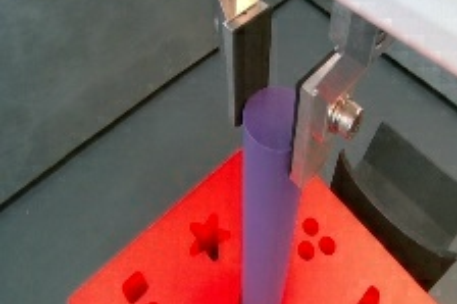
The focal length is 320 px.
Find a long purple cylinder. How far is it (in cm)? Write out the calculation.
Location: (270, 200)
Edge pixels: (244, 207), (297, 208)
Size in the image = √((297 − 244)² + (208 − 207)²) = 53 px
Real size ≈ 2.7 cm
Distance = focal length × real size / size in the image = 320 × 2.7 / 53 = 16.3 cm
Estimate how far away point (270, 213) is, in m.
0.16
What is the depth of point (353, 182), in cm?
30.6
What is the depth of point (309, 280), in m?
0.27
